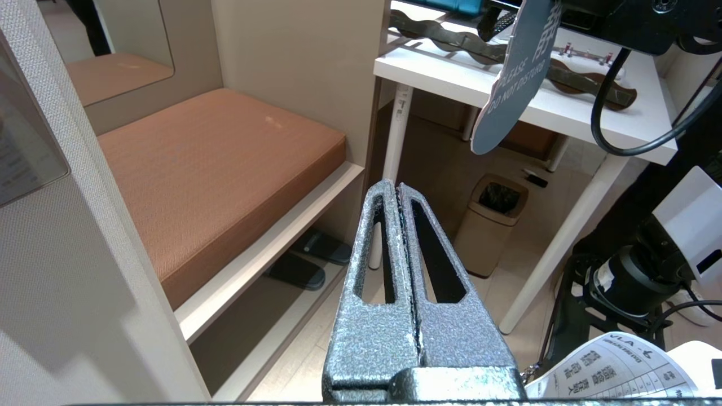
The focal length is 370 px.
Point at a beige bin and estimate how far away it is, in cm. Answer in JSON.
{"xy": [487, 224], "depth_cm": 114.9}
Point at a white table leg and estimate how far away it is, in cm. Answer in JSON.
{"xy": [612, 165], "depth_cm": 74.3}
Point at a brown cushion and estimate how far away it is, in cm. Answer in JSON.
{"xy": [219, 161], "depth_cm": 78.8}
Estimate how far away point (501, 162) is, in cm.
184.7
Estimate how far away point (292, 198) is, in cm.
82.1
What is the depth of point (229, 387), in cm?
86.5
